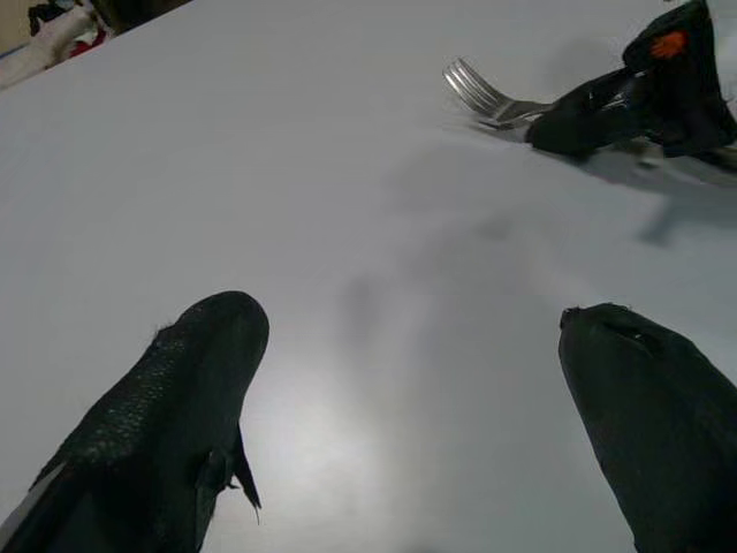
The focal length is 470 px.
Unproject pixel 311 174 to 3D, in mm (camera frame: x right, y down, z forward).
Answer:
(-41, -69, 317)

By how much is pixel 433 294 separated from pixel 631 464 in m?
0.172

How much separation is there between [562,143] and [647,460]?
246 mm

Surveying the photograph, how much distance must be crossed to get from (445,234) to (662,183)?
0.416 feet

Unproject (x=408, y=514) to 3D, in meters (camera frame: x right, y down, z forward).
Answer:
(0.015, 0.097, 0.190)

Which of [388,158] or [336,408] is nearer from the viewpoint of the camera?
[336,408]

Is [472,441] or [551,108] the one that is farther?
[551,108]

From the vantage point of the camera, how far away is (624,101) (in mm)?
229

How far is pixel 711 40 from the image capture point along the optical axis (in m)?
0.200

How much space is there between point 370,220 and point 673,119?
163 mm

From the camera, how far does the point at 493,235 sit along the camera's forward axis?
26.3cm

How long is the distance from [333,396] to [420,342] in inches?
1.96

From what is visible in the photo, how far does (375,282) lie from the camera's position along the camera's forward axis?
256 millimetres

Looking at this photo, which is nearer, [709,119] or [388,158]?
[709,119]

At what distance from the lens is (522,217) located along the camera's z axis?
0.267 meters

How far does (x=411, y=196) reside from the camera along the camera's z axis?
292 mm

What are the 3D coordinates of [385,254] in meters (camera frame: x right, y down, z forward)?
(0.007, -0.013, 0.268)

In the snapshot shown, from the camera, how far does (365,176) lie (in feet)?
1.014

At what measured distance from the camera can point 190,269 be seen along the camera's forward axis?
0.277 metres

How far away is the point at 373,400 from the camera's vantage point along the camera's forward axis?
220mm

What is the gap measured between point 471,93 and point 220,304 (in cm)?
28.2
